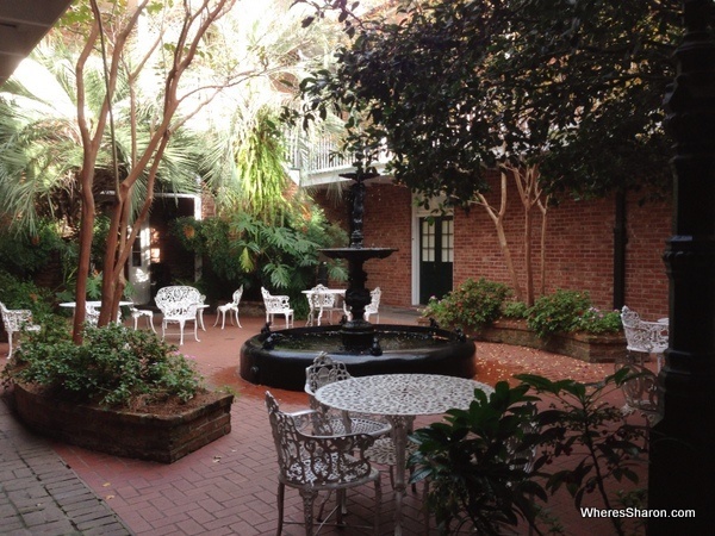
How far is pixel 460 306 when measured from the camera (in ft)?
34.8

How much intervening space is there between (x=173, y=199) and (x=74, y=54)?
5997mm

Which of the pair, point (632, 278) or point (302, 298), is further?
point (302, 298)

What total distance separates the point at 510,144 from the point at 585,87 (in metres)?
0.68

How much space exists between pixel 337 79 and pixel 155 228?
12021 mm

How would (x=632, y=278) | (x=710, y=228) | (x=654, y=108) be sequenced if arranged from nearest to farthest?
(x=710, y=228) → (x=654, y=108) → (x=632, y=278)

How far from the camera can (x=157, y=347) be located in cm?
530

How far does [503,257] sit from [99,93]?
27.9 ft

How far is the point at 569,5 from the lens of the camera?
3.65 meters

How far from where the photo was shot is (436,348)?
7.11 meters

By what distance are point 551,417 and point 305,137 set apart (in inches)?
431

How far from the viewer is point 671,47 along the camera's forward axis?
393 centimetres

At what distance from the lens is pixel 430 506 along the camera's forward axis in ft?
7.18

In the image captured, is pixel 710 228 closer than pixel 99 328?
Yes

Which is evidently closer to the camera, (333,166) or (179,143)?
(179,143)

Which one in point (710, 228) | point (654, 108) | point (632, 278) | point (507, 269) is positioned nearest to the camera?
point (710, 228)

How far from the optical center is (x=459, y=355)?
717cm

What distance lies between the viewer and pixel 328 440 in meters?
3.16

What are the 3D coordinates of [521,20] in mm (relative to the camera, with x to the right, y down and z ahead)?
(1128, -1702, 4320)

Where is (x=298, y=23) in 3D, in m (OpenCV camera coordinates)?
(-1.04, -4.32, 11.09)

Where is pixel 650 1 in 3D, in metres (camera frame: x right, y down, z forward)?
(1.84, -1.67, 3.94)

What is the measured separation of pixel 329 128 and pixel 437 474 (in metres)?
10.7

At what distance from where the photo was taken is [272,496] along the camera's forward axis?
399 centimetres
